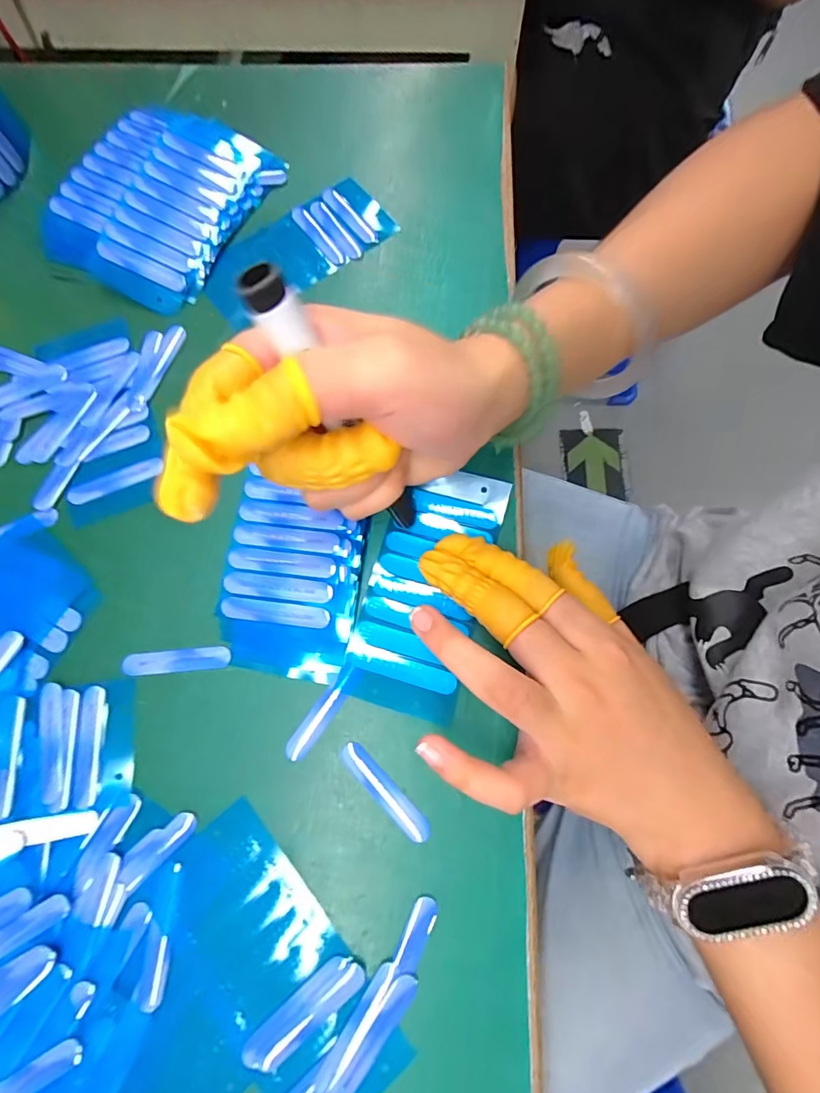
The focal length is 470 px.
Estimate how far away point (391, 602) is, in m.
0.223
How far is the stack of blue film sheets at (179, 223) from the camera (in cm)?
28.6
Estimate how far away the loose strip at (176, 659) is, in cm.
22.2
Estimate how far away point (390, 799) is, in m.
0.203
